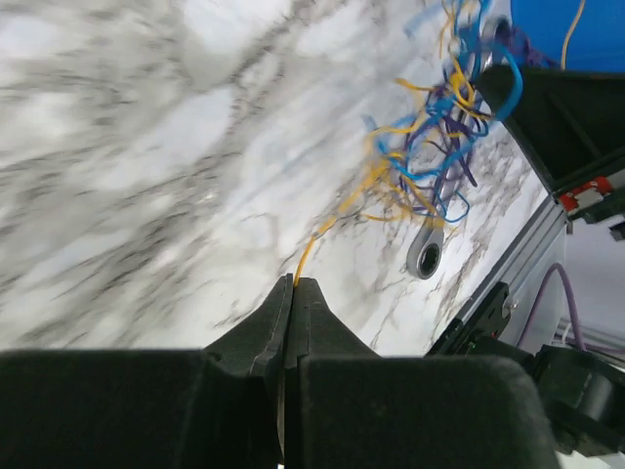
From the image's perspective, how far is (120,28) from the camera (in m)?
0.149

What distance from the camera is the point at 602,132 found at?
0.591ft

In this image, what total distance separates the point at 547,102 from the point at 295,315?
0.180 meters

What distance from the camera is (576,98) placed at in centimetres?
18.8

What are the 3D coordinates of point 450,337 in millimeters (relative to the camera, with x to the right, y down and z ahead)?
(143, 104, 403)

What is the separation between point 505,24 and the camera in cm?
32.5

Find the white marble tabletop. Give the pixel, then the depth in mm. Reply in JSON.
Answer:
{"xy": [146, 147], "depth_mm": 166}

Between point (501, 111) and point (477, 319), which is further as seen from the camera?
point (477, 319)

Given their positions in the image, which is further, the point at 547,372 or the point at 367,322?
the point at 547,372

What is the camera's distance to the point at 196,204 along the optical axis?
0.612ft

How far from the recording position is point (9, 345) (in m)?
0.148

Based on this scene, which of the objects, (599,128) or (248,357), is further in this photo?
(599,128)

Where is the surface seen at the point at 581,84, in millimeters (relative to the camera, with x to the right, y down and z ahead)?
(132, -77, 188)

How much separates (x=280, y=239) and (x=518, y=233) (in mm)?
363

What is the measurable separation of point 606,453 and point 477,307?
16.9 centimetres

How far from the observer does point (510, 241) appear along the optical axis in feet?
1.505

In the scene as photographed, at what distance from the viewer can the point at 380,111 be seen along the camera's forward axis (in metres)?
0.258

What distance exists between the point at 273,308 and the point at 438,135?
0.254 metres

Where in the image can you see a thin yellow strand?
[312,239]
